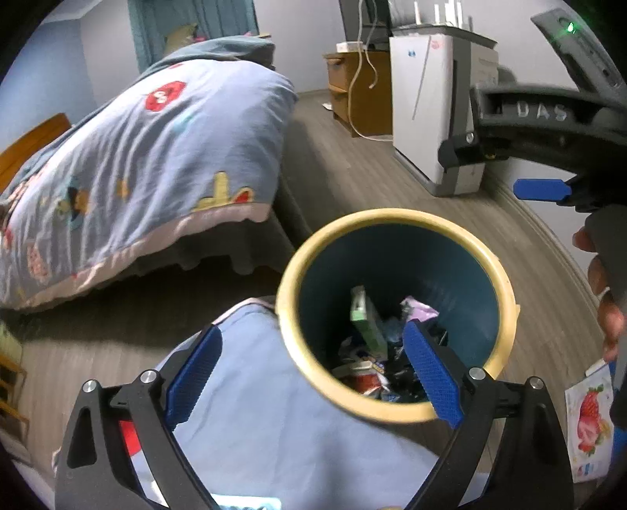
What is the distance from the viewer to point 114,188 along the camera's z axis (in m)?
0.306

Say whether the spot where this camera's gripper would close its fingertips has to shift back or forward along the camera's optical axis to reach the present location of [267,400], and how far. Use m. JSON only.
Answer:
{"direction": "forward", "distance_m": 0.067}

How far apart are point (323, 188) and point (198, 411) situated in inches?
31.93

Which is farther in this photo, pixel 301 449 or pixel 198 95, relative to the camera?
pixel 198 95

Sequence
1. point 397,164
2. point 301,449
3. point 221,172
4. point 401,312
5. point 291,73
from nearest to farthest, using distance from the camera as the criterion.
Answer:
point 301,449 < point 221,172 < point 401,312 < point 397,164 < point 291,73

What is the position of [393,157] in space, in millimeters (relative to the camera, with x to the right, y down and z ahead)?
(369, -471, 1003)

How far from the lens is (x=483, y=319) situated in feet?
0.787

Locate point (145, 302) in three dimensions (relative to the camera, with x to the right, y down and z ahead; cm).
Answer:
(-51.1, 13.1, 59.8)

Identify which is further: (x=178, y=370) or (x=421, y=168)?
(x=421, y=168)

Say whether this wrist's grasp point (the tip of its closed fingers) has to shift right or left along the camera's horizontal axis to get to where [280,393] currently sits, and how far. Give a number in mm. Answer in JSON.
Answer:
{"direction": "left", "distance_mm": 31}

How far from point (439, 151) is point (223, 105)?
0.248 metres

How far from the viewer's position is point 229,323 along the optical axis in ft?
0.854

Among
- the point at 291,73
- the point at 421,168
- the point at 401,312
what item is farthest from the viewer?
the point at 291,73

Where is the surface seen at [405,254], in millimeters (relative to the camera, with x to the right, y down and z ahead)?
(138, -7, 346)

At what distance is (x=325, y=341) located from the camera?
373mm

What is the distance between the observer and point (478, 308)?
10.15 inches

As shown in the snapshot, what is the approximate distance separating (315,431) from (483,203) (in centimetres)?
90.6

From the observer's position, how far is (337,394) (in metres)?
0.172

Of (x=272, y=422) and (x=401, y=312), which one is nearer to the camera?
(x=272, y=422)

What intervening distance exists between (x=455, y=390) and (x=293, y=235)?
434mm

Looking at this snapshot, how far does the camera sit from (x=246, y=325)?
0.257 meters

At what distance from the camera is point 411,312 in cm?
37.8

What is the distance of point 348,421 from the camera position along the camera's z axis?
6.92 inches

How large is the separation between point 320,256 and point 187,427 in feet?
0.833

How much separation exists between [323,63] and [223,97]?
2.775 m

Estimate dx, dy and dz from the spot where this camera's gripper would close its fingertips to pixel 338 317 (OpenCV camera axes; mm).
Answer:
(42, 64, 265)

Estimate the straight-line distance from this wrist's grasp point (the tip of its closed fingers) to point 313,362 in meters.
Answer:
0.084
